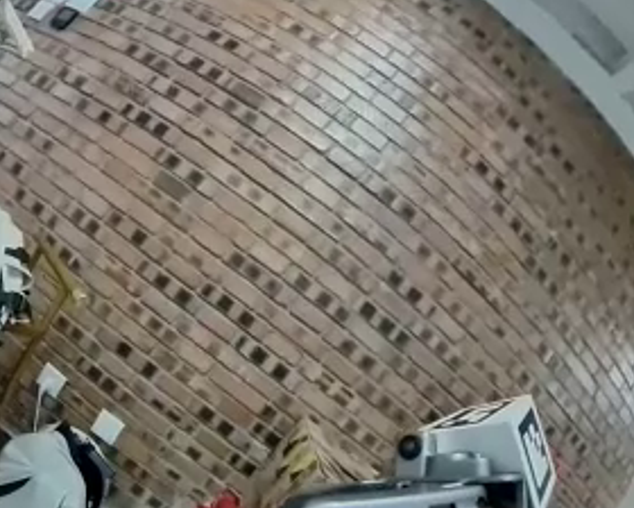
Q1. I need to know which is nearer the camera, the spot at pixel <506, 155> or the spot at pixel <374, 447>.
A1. The spot at pixel <374, 447>.

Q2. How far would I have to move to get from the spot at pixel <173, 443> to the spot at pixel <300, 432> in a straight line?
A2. 401 millimetres.

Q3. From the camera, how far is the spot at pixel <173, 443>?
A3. 850 millimetres.

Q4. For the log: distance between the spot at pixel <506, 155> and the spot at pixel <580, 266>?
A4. 474 millimetres.

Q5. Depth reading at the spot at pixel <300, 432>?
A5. 827 millimetres.

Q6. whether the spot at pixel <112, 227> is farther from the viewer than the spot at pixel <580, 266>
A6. No.

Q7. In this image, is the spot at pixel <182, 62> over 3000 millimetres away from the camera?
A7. No.

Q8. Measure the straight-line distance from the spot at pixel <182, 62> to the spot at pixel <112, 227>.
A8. 580 millimetres.

